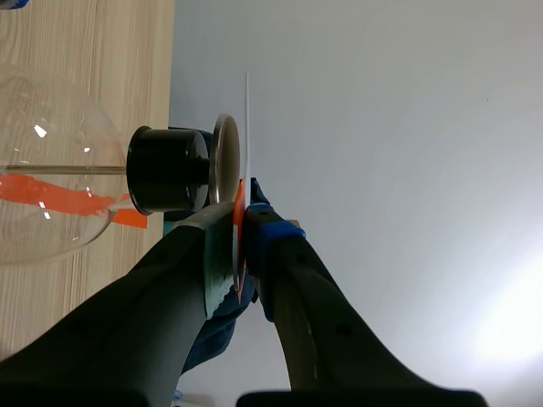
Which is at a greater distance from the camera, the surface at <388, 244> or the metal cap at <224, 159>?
surface at <388, 244>
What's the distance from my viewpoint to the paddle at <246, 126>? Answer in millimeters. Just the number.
960
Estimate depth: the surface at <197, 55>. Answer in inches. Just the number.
33.4
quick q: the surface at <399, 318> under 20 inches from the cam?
No.
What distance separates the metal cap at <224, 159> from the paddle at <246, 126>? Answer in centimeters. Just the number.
83.6
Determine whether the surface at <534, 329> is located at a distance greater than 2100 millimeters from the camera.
No.
